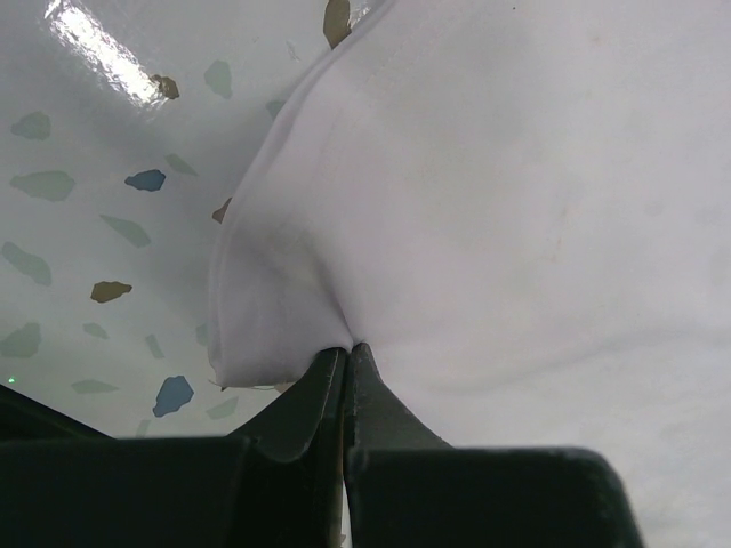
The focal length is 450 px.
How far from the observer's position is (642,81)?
0.502ft

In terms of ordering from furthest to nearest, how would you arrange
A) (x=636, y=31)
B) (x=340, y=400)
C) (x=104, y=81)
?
1. (x=636, y=31)
2. (x=104, y=81)
3. (x=340, y=400)

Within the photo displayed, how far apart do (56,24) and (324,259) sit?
3.82 inches

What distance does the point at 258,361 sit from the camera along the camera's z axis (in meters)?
0.157

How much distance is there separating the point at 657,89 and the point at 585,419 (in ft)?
0.533

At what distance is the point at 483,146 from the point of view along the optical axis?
5.97 inches

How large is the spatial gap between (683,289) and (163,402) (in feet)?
0.762

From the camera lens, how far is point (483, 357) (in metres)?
0.196

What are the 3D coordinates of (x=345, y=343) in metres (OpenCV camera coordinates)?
(-0.009, 0.022, 0.152)

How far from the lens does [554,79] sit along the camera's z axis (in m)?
0.146

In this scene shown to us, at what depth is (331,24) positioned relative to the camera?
4.90 inches

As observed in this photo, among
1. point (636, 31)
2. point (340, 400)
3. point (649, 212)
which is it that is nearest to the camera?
point (340, 400)

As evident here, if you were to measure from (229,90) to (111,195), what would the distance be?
1.87 inches

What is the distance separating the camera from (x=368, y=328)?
0.573 feet

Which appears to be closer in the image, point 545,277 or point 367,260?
point 367,260

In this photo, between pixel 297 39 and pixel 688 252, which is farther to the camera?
pixel 688 252

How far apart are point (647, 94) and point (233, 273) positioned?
0.158 m

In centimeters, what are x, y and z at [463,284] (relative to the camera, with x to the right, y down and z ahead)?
(3.6, 0.3, 17.6)

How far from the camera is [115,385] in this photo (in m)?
0.162

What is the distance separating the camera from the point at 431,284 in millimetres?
173

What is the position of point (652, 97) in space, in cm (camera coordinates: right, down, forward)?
(10.0, -6.4, 15.7)

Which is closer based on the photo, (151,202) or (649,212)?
(151,202)

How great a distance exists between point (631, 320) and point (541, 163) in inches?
3.84
